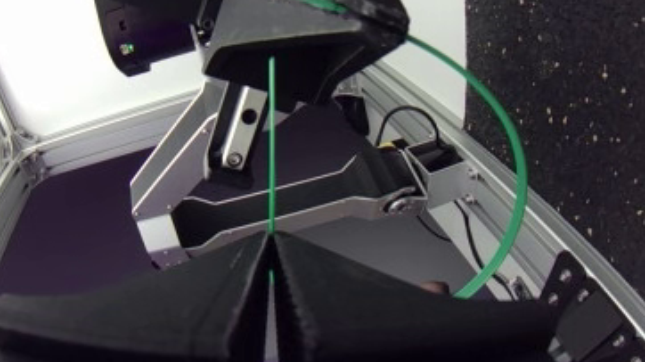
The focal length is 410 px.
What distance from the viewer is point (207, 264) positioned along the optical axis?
0.08 meters

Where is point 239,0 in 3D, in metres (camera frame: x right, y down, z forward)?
(-0.025, -0.055, 0.113)

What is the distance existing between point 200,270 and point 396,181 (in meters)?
0.42

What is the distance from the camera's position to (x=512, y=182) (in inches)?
16.66

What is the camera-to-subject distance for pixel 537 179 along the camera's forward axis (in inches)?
15.42

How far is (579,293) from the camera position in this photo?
1.022 ft

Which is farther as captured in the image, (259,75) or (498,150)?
(498,150)

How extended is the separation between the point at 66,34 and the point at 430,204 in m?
0.69

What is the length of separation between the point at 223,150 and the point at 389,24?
0.11 meters

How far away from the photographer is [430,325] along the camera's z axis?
4.4cm

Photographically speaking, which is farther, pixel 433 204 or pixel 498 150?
pixel 433 204

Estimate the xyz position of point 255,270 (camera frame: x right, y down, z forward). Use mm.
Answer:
(-13, 18, 78)

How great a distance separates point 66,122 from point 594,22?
875 millimetres

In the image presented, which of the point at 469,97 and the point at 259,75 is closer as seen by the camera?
the point at 259,75

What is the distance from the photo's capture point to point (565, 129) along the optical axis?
326 mm

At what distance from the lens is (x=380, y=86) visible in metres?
0.70

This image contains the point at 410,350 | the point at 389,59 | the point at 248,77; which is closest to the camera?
the point at 410,350

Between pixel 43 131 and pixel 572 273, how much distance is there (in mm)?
921

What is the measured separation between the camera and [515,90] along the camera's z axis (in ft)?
1.25

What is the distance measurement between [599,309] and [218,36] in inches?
14.14

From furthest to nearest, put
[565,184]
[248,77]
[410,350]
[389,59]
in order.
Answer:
[389,59]
[565,184]
[248,77]
[410,350]

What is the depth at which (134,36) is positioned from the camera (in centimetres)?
19.4

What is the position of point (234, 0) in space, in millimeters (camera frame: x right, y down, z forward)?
(-27, -56, 116)
